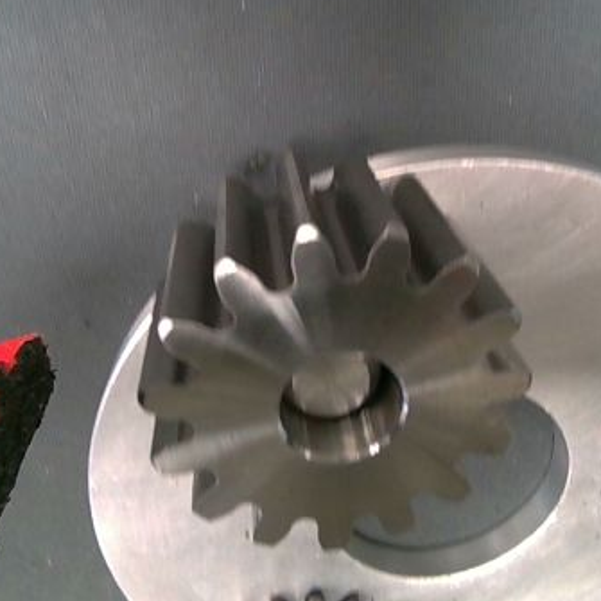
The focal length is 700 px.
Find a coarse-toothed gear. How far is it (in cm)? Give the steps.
Location: (330, 357)
Endpoints: (171, 473), (463, 246)
Size in pixels = √((463 - 171)² + (473 - 246)²) = 370 px
Physical size ≈ 4.8 cm
Depth = focal length · physical size / size in pixels = 700 · 4.8 / 370 = 9.1 cm
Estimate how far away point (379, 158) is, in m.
0.12
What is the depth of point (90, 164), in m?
0.11
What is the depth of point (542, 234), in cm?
11.6
